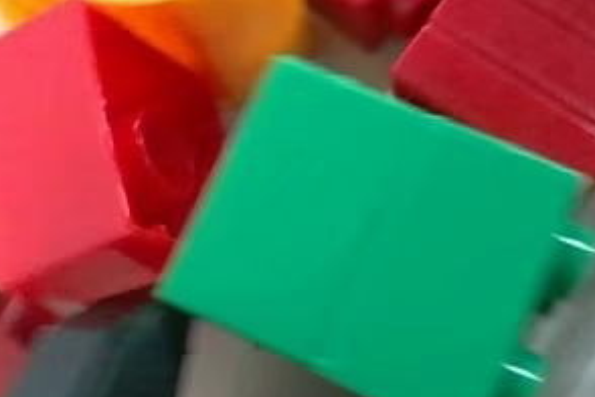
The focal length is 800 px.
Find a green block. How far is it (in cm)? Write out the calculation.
Position in the image: (373, 237)
Endpoints: (215, 170), (534, 314)
Size in pixels = √((534 − 215)² + (314 − 170)²) = 350 px
Physical size ≈ 3.7 cm
Distance = focal length × physical size ÷ size in pixels = 800 × 3.7 ÷ 350 = 8.5 cm
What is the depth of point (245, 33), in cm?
10.2
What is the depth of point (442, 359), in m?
0.081
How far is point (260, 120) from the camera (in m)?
0.086
